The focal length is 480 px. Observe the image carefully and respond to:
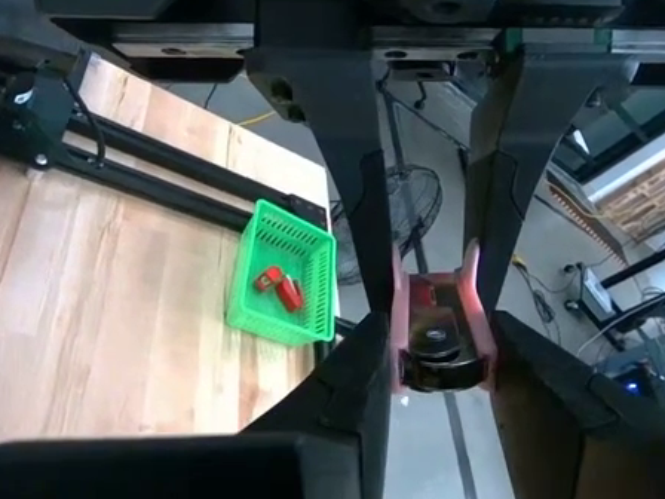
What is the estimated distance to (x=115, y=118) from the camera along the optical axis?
0.572 metres

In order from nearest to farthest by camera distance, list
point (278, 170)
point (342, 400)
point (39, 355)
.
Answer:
point (342, 400) → point (39, 355) → point (278, 170)

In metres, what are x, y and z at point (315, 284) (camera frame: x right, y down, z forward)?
(-0.018, 0.042, 0.591)

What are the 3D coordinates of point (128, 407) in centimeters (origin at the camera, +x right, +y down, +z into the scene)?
(-16.9, 13.3, 42.8)

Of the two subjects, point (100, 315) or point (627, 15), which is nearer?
point (627, 15)

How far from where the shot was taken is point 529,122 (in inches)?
4.34

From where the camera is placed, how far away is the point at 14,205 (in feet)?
1.510

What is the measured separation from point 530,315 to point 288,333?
2687 millimetres

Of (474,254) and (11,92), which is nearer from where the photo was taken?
(474,254)

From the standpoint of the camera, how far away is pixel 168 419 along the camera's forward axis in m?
0.442

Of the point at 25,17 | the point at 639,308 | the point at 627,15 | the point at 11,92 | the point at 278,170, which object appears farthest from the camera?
the point at 639,308

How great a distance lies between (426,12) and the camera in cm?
10.9

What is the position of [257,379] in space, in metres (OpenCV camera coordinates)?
(-0.076, 0.135, 0.516)

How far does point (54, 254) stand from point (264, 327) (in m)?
0.202

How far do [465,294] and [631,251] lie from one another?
5.393 meters

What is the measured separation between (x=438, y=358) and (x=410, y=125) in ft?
10.758

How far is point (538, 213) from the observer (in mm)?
3840

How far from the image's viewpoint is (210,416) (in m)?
0.465

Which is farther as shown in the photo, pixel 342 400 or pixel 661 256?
pixel 661 256

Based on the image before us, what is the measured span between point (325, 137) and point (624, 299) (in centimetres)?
404.7

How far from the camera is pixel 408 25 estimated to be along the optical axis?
117 mm

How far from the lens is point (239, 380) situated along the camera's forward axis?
19.77 inches

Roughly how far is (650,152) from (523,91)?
198.01 inches
